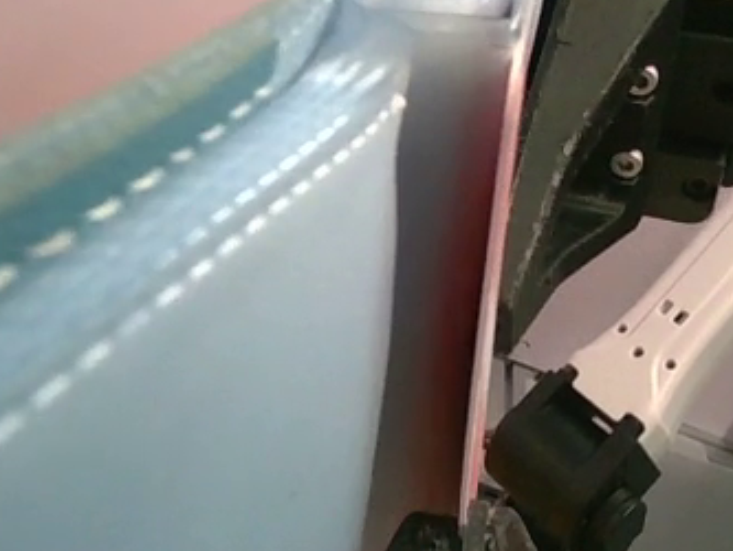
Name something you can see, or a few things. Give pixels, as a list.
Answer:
- holder [86, 391]
- red tint [443, 281]

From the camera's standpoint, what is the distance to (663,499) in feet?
2.224

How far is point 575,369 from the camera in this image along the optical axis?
465mm

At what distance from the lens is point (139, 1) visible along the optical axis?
0.716 m

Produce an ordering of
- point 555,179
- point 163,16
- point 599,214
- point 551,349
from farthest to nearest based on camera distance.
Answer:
point 551,349
point 163,16
point 599,214
point 555,179

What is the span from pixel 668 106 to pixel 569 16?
48 millimetres

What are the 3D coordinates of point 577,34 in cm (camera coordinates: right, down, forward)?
(3.8, -4.4, 15.2)

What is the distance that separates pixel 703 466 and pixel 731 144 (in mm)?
627

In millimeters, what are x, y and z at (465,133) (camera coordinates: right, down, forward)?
(10, -14, 83)

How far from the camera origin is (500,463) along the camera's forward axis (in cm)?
46.4

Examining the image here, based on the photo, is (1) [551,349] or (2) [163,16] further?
(1) [551,349]

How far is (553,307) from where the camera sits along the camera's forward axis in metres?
0.779

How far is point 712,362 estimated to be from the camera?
1.463ft

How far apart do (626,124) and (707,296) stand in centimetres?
30.4

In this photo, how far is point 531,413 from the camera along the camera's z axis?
0.462 meters

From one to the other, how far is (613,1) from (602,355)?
331 millimetres

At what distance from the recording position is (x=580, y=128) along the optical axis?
145mm
